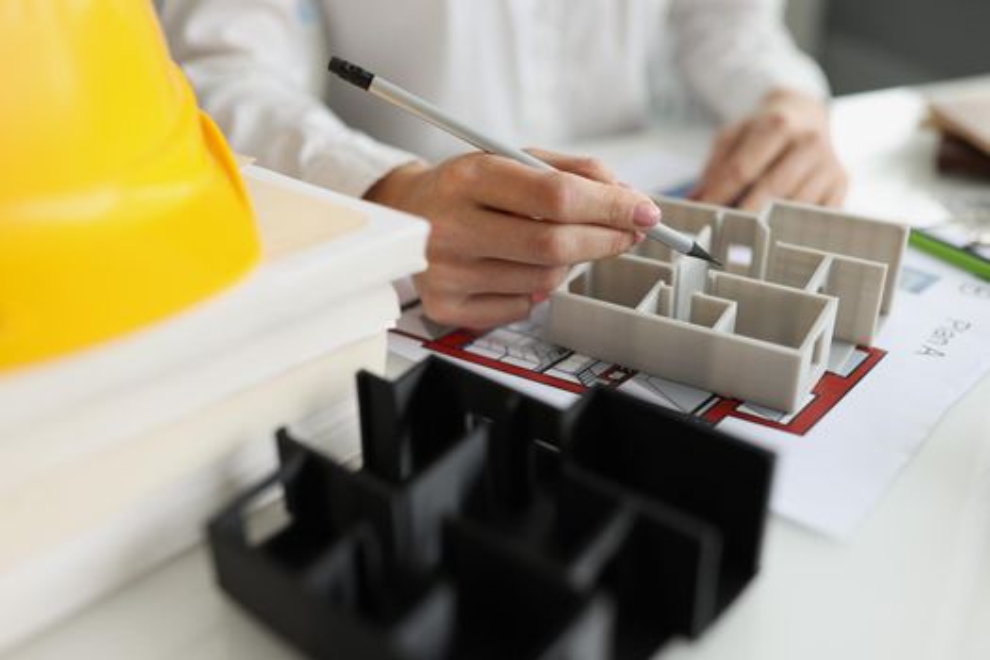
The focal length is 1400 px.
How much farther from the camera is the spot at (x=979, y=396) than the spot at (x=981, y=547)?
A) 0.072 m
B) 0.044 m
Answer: A) 0.072 m
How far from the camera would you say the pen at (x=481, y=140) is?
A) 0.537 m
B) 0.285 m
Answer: A) 0.537 m
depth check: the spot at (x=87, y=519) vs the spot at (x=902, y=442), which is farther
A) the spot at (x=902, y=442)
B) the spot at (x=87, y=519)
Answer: A) the spot at (x=902, y=442)
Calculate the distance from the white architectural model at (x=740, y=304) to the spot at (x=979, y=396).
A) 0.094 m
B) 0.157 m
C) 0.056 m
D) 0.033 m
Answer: A) 0.094 m
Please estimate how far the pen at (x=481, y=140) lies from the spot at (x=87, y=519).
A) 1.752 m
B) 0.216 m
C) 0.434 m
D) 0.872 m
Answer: B) 0.216 m
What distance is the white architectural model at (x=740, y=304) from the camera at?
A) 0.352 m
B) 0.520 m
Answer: B) 0.520 m
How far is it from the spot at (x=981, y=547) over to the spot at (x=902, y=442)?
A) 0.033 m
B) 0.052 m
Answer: B) 0.052 m
